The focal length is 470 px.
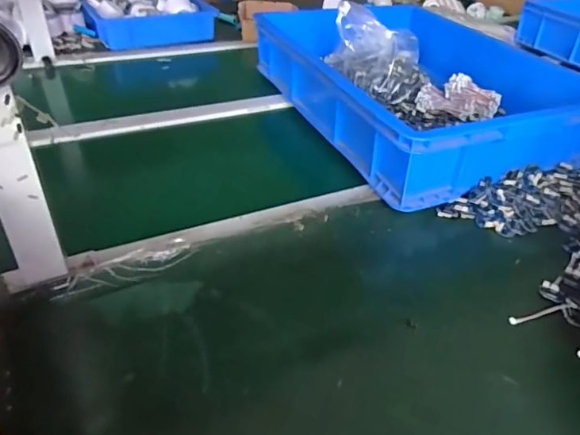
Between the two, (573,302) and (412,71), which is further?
(412,71)

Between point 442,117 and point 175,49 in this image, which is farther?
point 175,49

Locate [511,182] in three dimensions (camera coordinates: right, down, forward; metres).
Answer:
(0.322, -0.050, 0.659)

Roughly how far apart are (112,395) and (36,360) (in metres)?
0.068

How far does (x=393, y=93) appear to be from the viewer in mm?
846

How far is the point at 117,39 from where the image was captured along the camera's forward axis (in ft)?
3.498

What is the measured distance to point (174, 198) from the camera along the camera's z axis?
901 mm

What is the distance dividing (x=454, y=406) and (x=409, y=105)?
59.3 cm

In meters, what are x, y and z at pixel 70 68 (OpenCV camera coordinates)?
(-0.484, -0.330, 1.044)

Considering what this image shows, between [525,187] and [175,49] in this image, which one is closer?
[525,187]

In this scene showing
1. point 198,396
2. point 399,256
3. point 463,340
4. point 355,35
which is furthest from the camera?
point 355,35

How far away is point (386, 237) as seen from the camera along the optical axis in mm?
595

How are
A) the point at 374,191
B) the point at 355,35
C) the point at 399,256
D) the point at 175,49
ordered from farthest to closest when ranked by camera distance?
the point at 175,49 > the point at 355,35 > the point at 374,191 > the point at 399,256

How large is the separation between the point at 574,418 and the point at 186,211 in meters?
0.708

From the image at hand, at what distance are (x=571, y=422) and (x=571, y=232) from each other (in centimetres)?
29.0

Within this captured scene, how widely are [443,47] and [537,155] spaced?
45.5 centimetres

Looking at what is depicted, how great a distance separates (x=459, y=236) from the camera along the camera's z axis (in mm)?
607

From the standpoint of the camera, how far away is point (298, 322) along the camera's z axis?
491 mm

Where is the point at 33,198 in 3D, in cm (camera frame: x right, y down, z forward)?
(-23.8, -1.8, 44.8)

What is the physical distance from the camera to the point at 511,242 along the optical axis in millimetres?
596

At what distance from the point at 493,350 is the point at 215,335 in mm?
281

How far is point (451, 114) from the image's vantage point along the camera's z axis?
2.803ft

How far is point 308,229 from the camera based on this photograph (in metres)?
0.586
